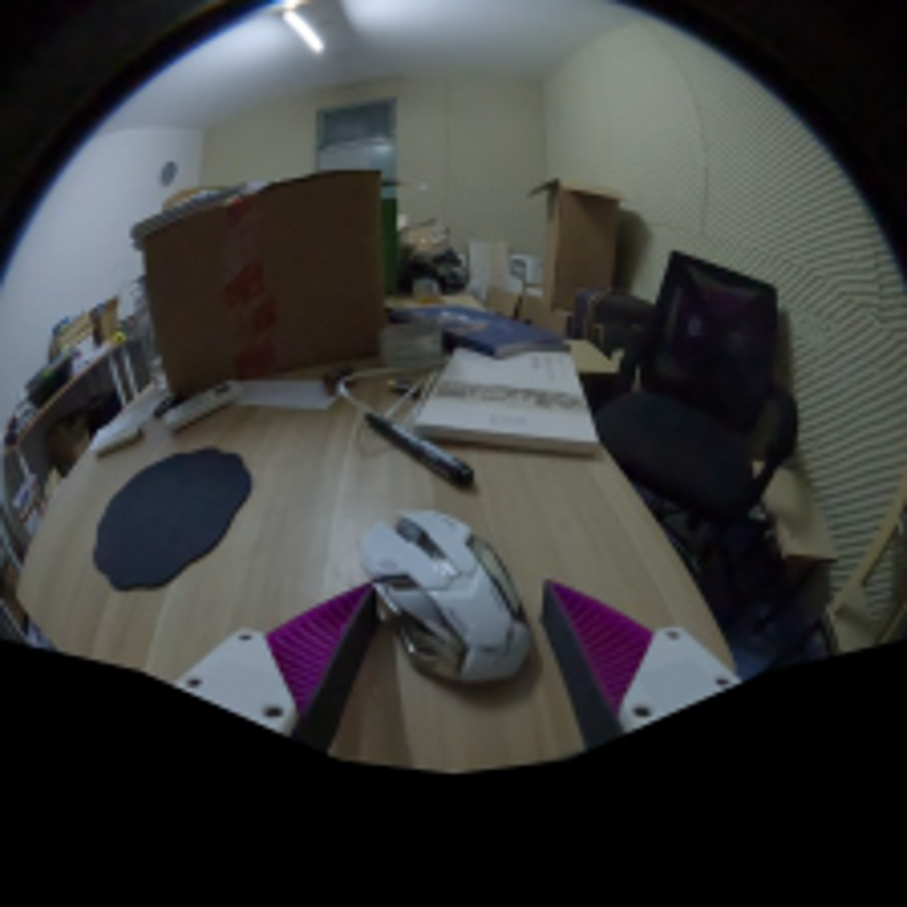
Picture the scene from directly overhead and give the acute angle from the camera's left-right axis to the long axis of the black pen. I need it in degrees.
45
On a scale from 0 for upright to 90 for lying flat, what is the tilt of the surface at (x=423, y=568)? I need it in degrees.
81
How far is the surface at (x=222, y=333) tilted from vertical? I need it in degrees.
1
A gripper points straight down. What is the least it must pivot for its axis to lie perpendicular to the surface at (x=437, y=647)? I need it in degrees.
59
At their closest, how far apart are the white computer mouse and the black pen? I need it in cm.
9.4
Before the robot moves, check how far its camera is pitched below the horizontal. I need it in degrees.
36
